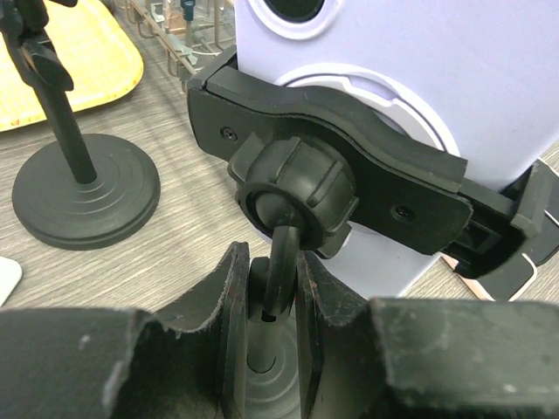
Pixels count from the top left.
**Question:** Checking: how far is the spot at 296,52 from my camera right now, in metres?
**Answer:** 0.098 m

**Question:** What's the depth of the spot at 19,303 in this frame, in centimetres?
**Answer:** 23.7 cm

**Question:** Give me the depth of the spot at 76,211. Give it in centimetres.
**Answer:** 26.3 cm

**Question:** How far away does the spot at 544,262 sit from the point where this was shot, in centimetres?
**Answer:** 34.5 cm

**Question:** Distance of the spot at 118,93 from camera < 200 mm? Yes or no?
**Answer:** no

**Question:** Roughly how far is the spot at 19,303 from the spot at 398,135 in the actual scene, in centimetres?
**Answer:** 27.2 cm

